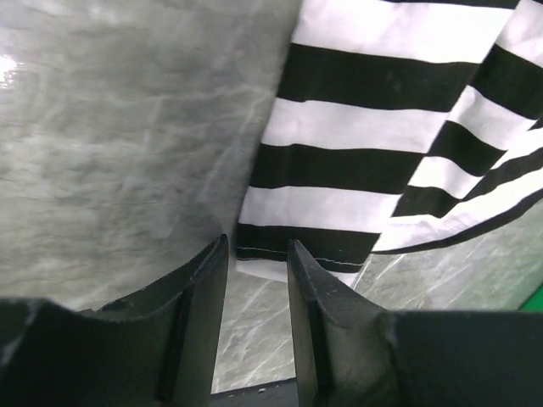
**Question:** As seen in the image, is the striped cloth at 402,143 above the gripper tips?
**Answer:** Yes.

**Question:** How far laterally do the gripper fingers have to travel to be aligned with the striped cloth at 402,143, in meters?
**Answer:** Roughly 0.061 meters to the right for the striped cloth at 402,143.

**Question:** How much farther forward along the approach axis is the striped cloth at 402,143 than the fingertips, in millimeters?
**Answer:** 28 millimeters from the fingertips.

